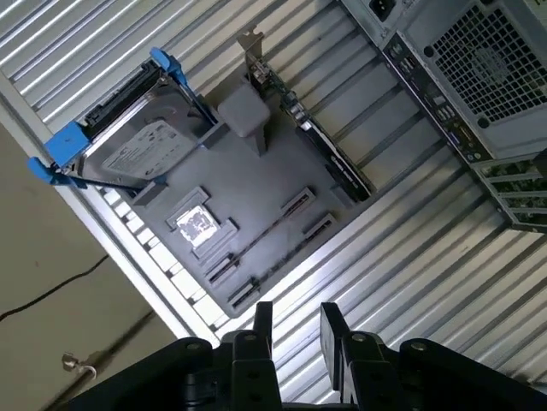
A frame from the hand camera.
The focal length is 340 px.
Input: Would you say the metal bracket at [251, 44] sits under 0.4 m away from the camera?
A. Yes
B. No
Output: A.
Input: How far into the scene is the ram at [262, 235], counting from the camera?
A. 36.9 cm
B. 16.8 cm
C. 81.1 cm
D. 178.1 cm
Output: A.
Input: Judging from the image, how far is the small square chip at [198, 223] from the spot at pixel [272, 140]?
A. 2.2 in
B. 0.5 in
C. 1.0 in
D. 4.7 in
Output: D.
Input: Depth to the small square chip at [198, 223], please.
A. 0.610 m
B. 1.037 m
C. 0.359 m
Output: C.
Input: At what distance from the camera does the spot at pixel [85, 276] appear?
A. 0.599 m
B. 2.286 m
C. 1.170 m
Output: C.
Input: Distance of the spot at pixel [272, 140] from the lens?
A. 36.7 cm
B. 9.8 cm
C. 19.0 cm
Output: A.
